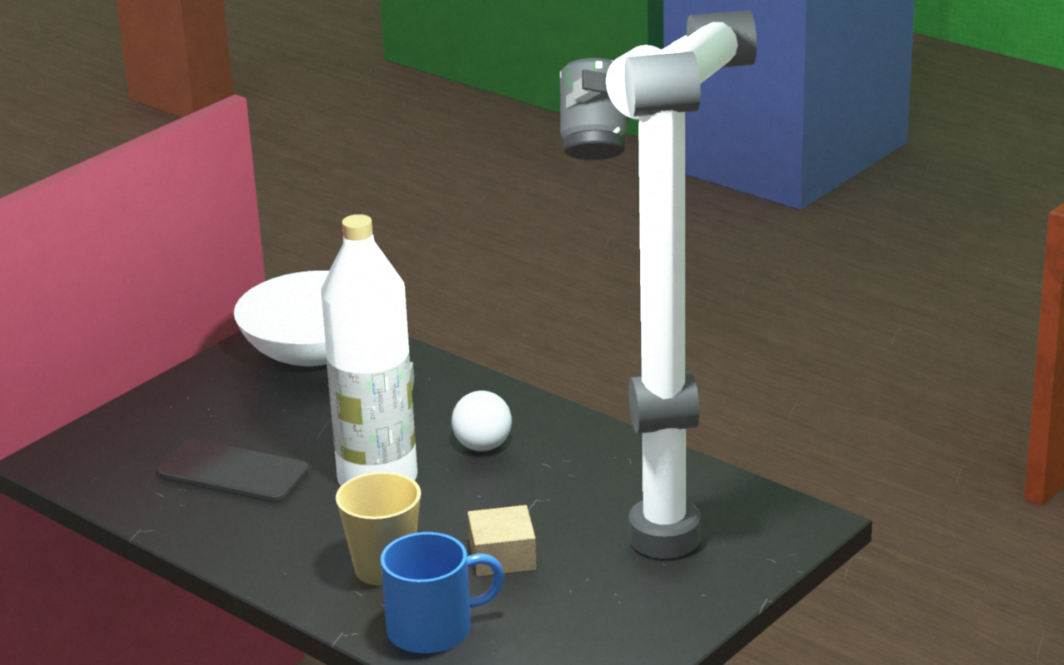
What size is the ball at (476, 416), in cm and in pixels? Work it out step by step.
True size ≈ 6.5 cm
Opposite edges: (460, 400), (502, 442)
Size in pixels = √((502 - 460)² + (442 - 400)²) = 59 px
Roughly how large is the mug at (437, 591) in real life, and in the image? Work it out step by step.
True size ≈ 12.1 cm
Opposite edges: (384, 596), (501, 586)
Size in pixels = √((501 - 384)² + (596 - 586)²) = 117 px
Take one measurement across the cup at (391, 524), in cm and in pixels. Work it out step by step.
True size ≈ 7.4 cm
Opposite edges: (347, 537), (417, 518)
Size in pixels = √((417 - 347)² + (537 - 518)²) = 73 px
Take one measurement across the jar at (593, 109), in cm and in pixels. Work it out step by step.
True size ≈ 6.4 cm
Opposite edges: (560, 109), (618, 109)
Size in pixels = 618 - 560 = 58 px
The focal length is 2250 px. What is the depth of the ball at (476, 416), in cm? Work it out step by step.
Depth = focal length · true size / size in pixels = 2250 · 6.5 / 59 = 247.9 cm
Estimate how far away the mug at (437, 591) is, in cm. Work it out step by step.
Depth = focal length · true size / size in pixels = 2250 · 12.1 / 117 = 232.7 cm
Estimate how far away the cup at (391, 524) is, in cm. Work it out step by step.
Depth = focal length · true size / size in pixels = 2250 · 7.4 / 73 = 228.1 cm
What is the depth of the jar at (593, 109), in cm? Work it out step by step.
Depth = focal length · true size / size in pixels = 2250 · 6.4 / 58 = 248.3 cm
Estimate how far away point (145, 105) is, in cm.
498.0
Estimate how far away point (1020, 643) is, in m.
3.184
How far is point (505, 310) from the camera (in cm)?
409.5
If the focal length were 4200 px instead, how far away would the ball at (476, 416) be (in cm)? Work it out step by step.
Depth = focal length · true size / size in pixels = 4200 · 6.5 / 59 = 462.7 cm
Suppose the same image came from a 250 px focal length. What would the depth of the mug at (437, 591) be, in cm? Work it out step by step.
Depth = focal length · true size / size in pixels = 250 · 12.1 / 117 = 25.9 cm
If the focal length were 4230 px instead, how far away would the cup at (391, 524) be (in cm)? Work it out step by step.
Depth = focal length · true size / size in pixels = 4230 · 7.4 / 73 = 428.8 cm
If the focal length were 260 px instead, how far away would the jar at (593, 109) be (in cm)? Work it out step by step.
Depth = focal length · true size / size in pixels = 260 · 6.4 / 58 = 28.7 cm
